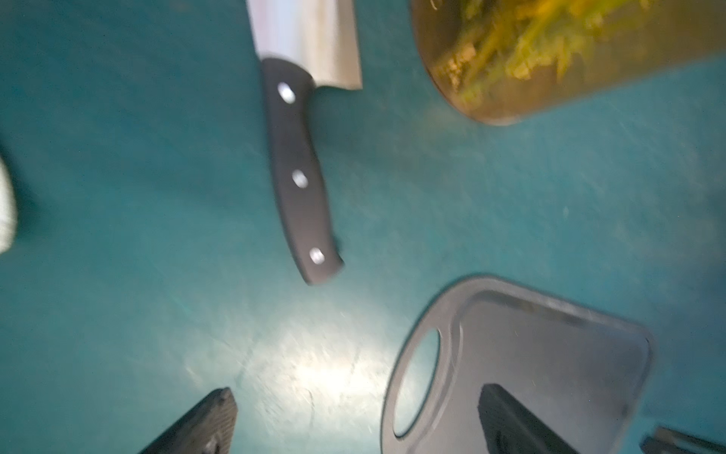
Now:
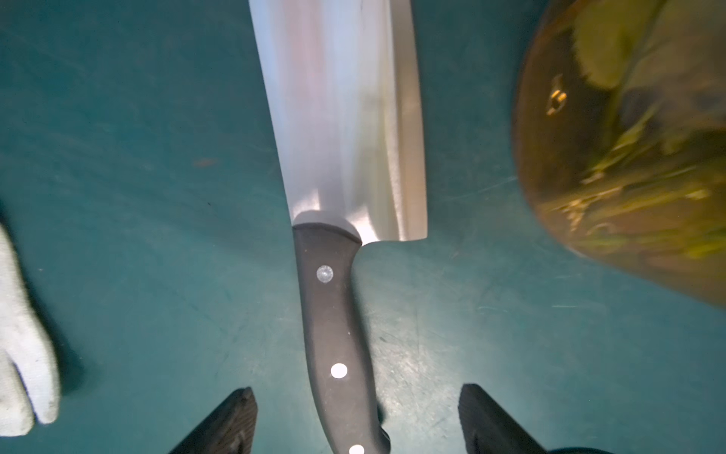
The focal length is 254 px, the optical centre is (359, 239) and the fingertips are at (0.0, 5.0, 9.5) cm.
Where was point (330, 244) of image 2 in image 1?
[288, 69]
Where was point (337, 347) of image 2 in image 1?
[297, 157]
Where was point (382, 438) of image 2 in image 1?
[337, 257]
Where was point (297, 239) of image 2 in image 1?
[263, 69]
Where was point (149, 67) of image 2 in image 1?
out of view
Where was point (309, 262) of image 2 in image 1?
[271, 81]
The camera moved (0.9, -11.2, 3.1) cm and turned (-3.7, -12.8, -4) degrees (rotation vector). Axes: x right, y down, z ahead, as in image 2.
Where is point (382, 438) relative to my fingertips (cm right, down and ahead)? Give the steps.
Match in image 1: (337, 257)
Lens distortion: small
Without the rotation = (337, 257) rotated by (3.7, 12.8, 4) degrees = (393, 241)
Parallax in y = 241 - 438 = -197 px
Pixels from centre = 241 - 239 = 2 px
Depth = (focal length × move down - pixels from centre × move ahead) / parallax = (254 × (-11.2) - 2 × 3.1) / (-197) = (-2844.8 - 6.2) / (-197) = -2851 / (-197) = 14.5 cm
Right of the camera ≈ 1.3 cm
Down from the camera ≈ 10.6 cm
From the fingertips = (right, down, depth) - fingertips = (1.3, 10.6, 14.5) - (0.0, 5.0, 9.5) = (1.3, 5.6, 5.0) cm
Between the fingers? no
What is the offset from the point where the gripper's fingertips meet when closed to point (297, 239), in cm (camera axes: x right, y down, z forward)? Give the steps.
Match in image 1: (263, 69)
Lens distortion: small, but non-square pixels can throw off triangulation
Depth ≈ 12.7 cm
Right of the camera = (x - centre x) × depth / focal length = (297 - 359) × 12.7 / 254 = -3.1 cm
Down from the camera = (y - centre y) × depth / focal length = (239 - 239) × 12.7 / 254 = 0.0 cm
From the fingertips = (right, down, depth) - fingertips = (-3.1, 0.0, 12.7) - (0.0, 5.0, 9.5) = (-3.1, -5.0, 3.2) cm
Between the fingers? no
